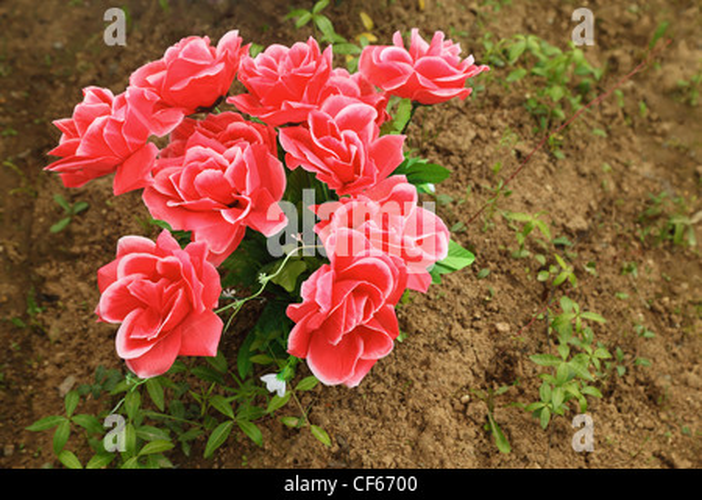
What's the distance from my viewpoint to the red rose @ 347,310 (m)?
0.44 m
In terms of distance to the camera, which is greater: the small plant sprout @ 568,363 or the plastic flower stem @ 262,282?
the small plant sprout
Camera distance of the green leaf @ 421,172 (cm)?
61 cm
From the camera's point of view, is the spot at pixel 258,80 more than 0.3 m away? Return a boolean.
true
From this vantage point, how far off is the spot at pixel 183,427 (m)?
0.68 m
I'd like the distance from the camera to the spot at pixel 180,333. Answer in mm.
452 mm
